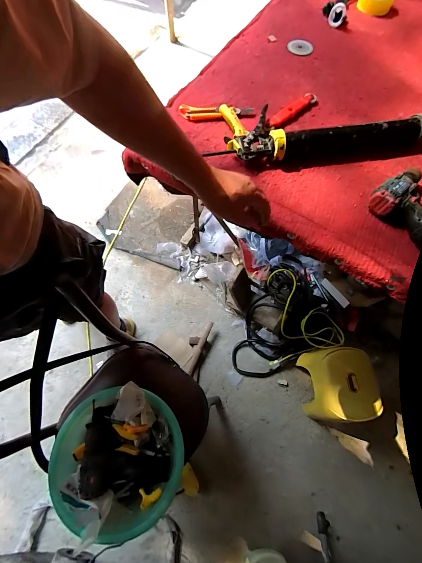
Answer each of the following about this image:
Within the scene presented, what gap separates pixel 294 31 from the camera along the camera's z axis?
82.0 centimetres

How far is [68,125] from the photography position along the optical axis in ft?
5.808

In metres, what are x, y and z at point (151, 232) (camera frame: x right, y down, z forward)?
(-0.344, -0.282, 1.472)

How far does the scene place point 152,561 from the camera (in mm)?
922

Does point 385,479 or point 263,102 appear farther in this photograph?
point 385,479

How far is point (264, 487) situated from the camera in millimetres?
1033

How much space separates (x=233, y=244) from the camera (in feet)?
4.435

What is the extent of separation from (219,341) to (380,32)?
51.01 inches

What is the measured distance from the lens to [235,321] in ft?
4.254

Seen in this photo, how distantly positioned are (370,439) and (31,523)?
1.444 m

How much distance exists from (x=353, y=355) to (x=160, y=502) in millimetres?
888

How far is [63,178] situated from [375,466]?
2.294m

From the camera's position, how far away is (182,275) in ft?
4.519

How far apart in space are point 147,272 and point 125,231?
0.972ft

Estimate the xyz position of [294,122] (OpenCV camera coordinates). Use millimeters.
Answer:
(223, -423, 676)

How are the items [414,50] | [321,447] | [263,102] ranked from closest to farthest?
[263,102] → [414,50] → [321,447]

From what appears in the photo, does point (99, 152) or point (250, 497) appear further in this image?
point (99, 152)

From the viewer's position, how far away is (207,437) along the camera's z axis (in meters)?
1.171

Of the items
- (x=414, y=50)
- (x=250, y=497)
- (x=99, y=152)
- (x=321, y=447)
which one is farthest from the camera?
(x=99, y=152)

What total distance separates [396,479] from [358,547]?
0.309m

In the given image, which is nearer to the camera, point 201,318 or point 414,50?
point 414,50

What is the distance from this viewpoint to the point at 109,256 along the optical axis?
1.409 meters

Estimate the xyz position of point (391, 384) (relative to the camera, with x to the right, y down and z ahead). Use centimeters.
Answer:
(88.0, 50.1, 124.3)
